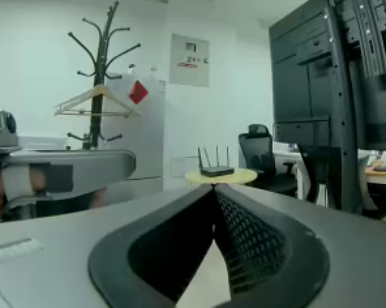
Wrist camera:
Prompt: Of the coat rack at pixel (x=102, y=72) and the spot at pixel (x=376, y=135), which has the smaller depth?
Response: The spot at pixel (x=376, y=135), by the look of it.

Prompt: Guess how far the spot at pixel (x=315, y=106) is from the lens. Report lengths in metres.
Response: It's roughly 0.712 metres from the lens.

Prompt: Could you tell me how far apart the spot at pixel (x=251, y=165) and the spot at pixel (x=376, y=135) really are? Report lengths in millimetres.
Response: That's roughly 1916 millimetres.

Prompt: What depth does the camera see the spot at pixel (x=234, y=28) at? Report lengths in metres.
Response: The depth is 2.193 metres.

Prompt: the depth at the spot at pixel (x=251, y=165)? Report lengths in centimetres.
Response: Its depth is about 236.5 centimetres.

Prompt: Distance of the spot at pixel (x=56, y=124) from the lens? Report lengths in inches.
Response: Maybe 74.8 inches.

